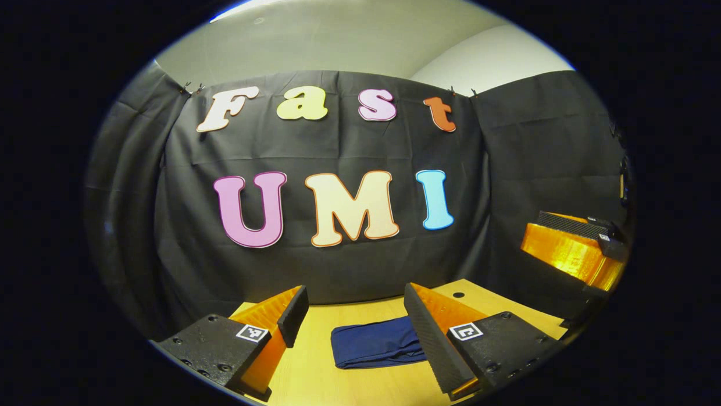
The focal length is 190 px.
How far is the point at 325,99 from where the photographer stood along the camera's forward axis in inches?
26.13

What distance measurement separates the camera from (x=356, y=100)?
69.3 cm

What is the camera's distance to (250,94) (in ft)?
1.925

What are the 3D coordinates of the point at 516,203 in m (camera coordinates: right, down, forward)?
(0.741, -0.004, 0.654)

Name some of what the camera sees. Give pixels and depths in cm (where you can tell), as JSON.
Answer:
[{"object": "wooden table", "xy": [311, 380]}, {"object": "blue jeans", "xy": [376, 345], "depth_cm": 39.5}]

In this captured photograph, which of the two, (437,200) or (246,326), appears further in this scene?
(437,200)

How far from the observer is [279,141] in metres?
0.617

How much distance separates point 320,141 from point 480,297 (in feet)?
3.160

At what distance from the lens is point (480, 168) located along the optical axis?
81.5 centimetres

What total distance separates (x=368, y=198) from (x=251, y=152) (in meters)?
0.492

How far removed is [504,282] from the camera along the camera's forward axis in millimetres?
666

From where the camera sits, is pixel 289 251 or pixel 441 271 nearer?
pixel 289 251

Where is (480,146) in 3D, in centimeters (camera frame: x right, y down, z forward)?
(65.0, -35.4, 81.5)

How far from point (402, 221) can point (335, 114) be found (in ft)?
1.833

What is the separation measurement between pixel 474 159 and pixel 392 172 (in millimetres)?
483

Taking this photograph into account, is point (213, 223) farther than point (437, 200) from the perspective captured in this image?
No

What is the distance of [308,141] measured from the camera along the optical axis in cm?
64.6

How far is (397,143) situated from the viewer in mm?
732
